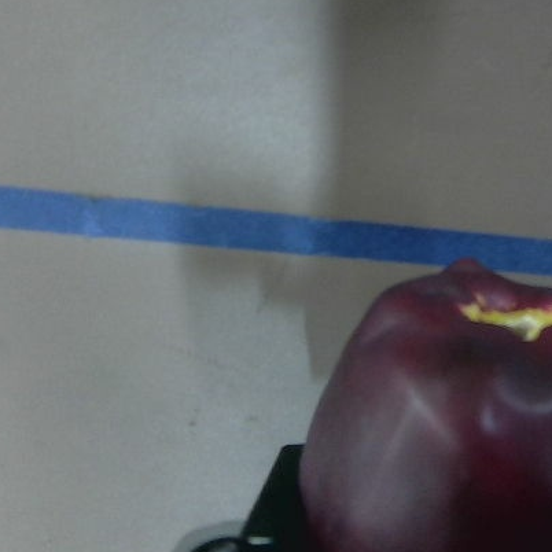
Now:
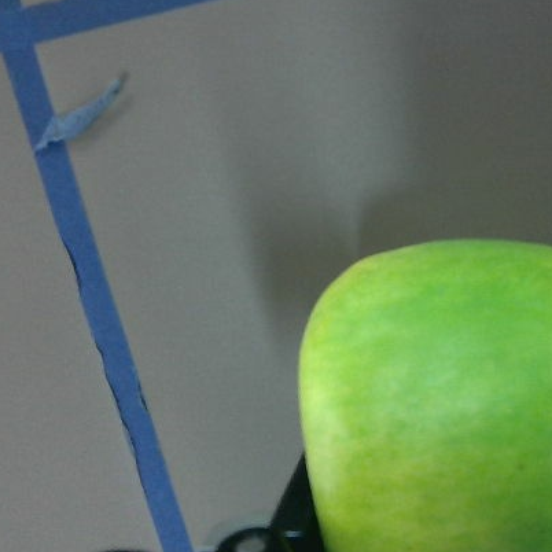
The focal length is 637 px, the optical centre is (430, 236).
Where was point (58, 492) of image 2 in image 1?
out of view
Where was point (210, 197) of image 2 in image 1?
out of view
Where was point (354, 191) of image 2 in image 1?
out of view
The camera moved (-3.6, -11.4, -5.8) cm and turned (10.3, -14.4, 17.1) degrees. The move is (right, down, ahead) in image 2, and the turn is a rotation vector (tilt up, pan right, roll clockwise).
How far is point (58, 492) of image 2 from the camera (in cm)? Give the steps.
Match in image 1: out of view, so can't triangulate
Depth ≈ 20.0 cm
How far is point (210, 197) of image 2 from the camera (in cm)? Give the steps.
Match in image 1: out of view, so can't triangulate
Depth ≈ 18.0 cm
